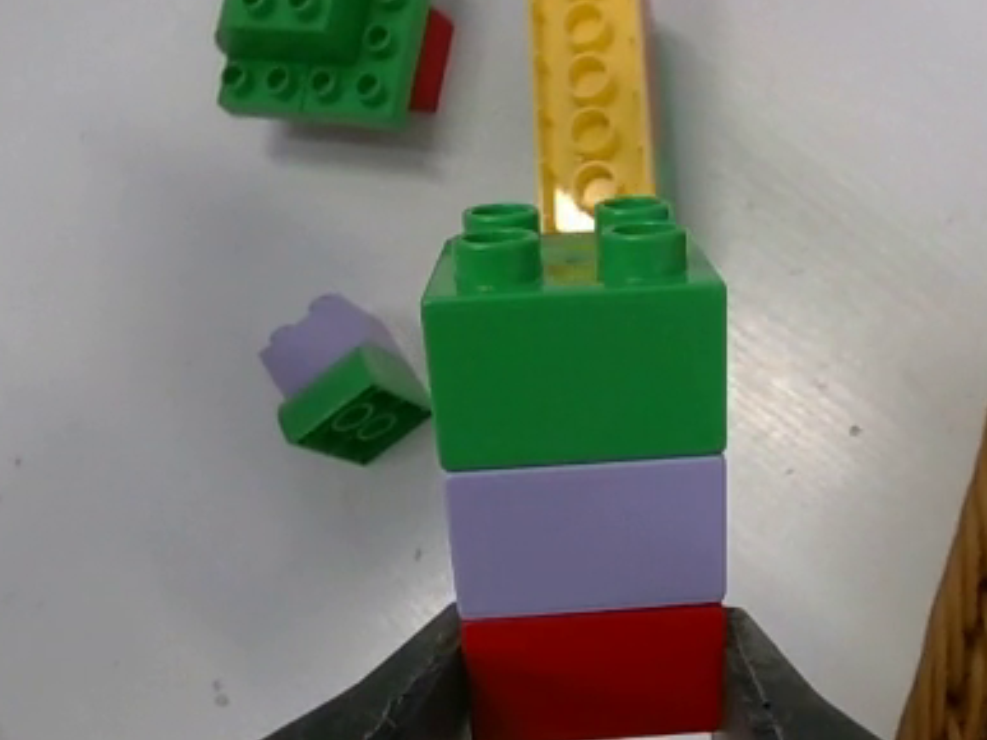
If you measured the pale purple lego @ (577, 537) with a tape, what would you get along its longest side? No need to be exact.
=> about 32 mm
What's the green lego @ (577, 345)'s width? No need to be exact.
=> about 32 mm
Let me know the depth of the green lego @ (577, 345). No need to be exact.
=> about 108 mm
